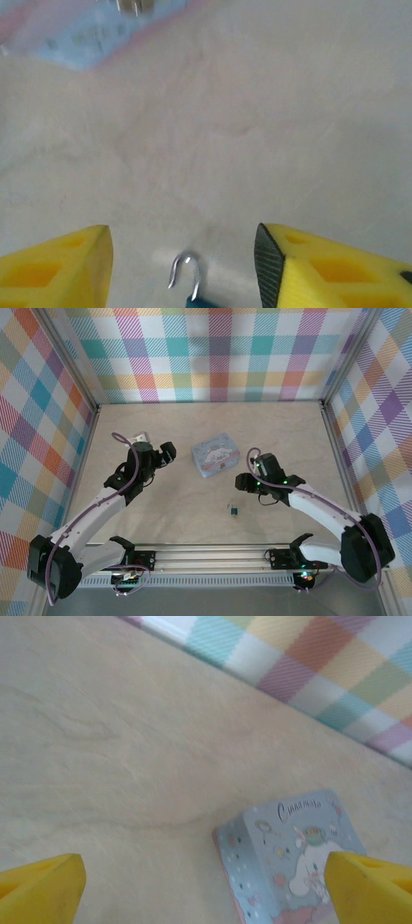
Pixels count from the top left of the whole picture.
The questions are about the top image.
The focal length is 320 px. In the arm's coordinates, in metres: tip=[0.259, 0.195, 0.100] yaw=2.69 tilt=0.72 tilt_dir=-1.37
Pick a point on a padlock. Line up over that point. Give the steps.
Padlock: at (189, 287)
Spot straight below the gripper: (262, 198)
Error right in the picture ≈ -0.048 m
Error up in the picture ≈ -0.058 m
Picture right, in the arm's axes = (cos(yaw), sin(yaw)) = (cos(2.69), sin(2.69)) = (-0.900, 0.436)
Picture up, in the arm's axes = (-sin(yaw), cos(yaw)) = (-0.436, -0.900)
Move = error right × picture right + error up × picture up = -0.048 × (-0.900, 0.436) + (-0.058) × (-0.436, -0.900) = (0.068, 0.031) m
New position = tip + move = (0.259, 0.195) + (0.068, 0.031) = (0.327, 0.226) m
Distance to move = √(0.068² + 0.031²) = 0.075 m
Lined up before the move (within 0.02 m)? 0.075 ≥ 0.02, so no
